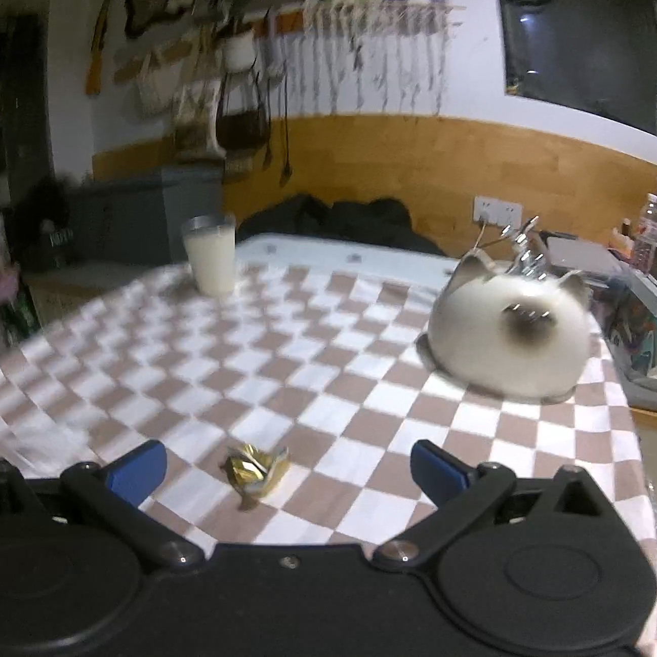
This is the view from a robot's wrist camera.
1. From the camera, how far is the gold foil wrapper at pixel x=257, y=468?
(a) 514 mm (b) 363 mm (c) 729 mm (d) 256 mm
d
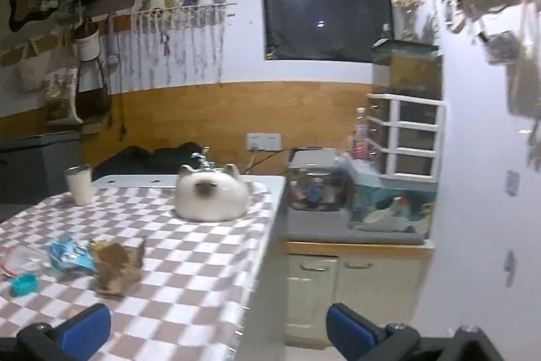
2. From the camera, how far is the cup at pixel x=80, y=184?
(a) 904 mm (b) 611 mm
a
